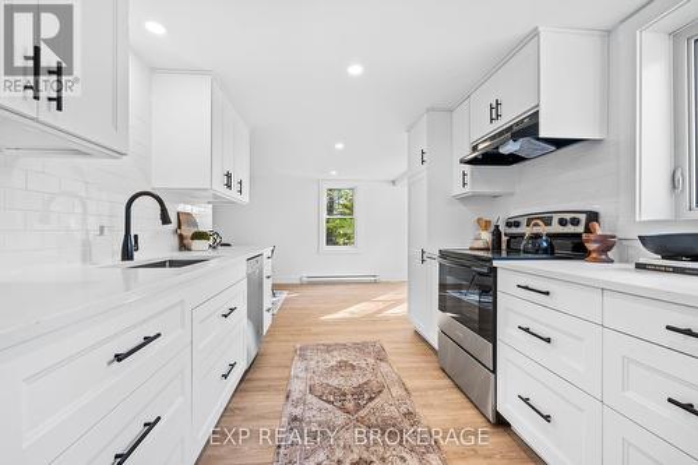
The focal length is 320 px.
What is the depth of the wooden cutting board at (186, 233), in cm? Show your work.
Opposite edges: (187, 211), (187, 250)
Real size ≈ 32.0 cm
Apparent size = 250 - 211 = 39 px
Distance = focal length * real size / apparent size = 320 * 32.0 / 39 = 262.6 cm
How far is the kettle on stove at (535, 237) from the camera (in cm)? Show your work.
Opposite edges: (537, 218), (537, 254)
Real size ≈ 24.5 cm
Apparent size = 254 - 218 = 36 px
Distance = focal length * real size / apparent size = 320 * 24.5 / 36 = 217.8 cm
